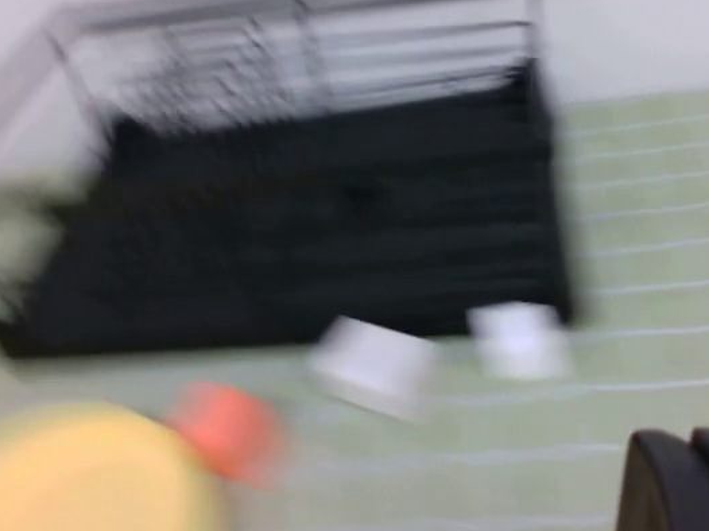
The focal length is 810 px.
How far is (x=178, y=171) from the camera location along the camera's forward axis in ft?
2.334

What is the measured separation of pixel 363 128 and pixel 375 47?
7.8cm

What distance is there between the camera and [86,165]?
825 millimetres

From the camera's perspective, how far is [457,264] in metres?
0.556

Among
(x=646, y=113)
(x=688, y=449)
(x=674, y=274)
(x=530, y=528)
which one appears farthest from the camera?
(x=646, y=113)

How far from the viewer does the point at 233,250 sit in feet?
1.981

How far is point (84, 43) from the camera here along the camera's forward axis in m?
0.753

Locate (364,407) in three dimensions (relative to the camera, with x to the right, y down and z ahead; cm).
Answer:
(0.6, 8.7, 49.6)

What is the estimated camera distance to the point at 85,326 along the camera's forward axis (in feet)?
1.866

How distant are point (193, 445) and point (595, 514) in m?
0.220

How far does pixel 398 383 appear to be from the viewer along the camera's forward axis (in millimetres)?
474

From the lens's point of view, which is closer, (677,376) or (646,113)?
(677,376)

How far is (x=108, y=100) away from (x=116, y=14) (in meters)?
0.088

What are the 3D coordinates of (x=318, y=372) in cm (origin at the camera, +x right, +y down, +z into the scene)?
(-2.3, 6.8, 51.5)

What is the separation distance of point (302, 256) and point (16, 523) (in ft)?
0.824

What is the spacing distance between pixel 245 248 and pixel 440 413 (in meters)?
0.204

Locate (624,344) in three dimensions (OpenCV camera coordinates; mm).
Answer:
(165, 48, 499)

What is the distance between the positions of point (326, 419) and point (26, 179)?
0.491 m

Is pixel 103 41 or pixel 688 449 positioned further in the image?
pixel 103 41

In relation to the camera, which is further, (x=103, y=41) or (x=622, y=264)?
(x=103, y=41)

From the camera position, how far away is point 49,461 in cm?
47.4

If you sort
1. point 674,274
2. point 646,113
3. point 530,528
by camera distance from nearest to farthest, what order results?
point 530,528, point 674,274, point 646,113

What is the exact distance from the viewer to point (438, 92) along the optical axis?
75.2 centimetres
